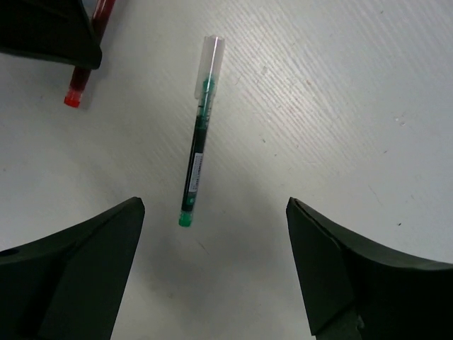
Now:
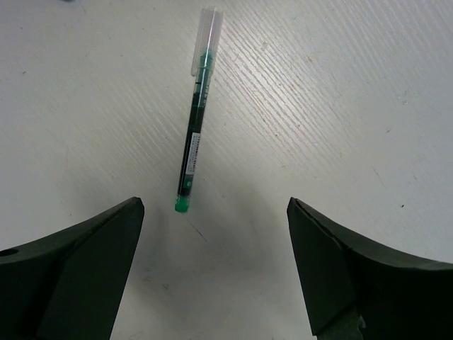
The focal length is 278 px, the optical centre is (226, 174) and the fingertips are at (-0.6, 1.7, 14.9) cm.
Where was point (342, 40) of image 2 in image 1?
[340, 64]
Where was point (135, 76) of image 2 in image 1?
[142, 100]
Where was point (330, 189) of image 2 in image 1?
[327, 207]
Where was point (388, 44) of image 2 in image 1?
[385, 67]
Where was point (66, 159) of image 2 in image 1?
[79, 174]
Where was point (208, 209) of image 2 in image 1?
[210, 223]
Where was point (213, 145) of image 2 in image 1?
[215, 163]
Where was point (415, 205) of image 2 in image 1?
[413, 224]
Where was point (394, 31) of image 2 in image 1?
[392, 55]
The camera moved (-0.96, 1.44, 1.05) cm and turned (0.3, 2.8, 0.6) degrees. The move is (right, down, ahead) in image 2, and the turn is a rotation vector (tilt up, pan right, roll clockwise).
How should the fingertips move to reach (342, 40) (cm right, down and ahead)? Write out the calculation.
In image 1: (340, 64)
Lens distortion: small
Corrected for the turn = (340, 64) rotated by (-0.3, -2.8, -0.6) degrees = (323, 67)
Shift in y = 67 - 40 = 27 px
Pixels from centre = 67 - 174 = -107 px
Depth = (focal length * move down - pixels from centre * move ahead) / shift = (278 * 1.44 - (-107) * 1.05) / 27 = (400.32 - (-112.35)) / 27 = 512.67 / 27 = 19.0 cm
Right of the camera = (x - centre x) * depth / focal length = (342 - 226) * 19.0 / 278 = 7.9 cm
Down from the camera = (y - centre y) * depth / focal length = (40 - 174) * 19.0 / 278 = -9.2 cm
From the fingertips = (right, down, depth) - fingertips = (7.9, -9.2, 19.0) - (-0.6, 1.7, 14.9) = (8.5, -10.9, 4.1) cm
Would the fingertips close on that exact spot? no
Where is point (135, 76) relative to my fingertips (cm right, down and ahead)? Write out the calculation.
In image 1: (142, 100)
Lens distortion: small
Corrected for the turn = (142, 100) rotated by (-0.3, -2.8, -0.6) degrees = (126, 101)
Shift in y = 101 - 76 = 25 px
Pixels from centre = 101 - 174 = -73 px
Depth = (focal length * move down - pixels from centre * move ahead) / shift = (278 * 1.44 - (-73) * 1.05) / 25 = (400.32 - (-76.65)) / 25 = 476.97 / 25 = 19.1 cm
Right of the camera = (x - centre x) * depth / focal length = (135 - 226) * 19.1 / 278 = -6.3 cm
Down from the camera = (y - centre y) * depth / focal length = (76 - 174) * 19.1 / 278 = -6.7 cm
From the fingertips = (right, down, depth) - fingertips = (-6.3, -6.7, 19.1) - (-0.6, 1.7, 14.9) = (-5.7, -8.4, 4.2) cm
Would the fingertips close on that exact spot? no
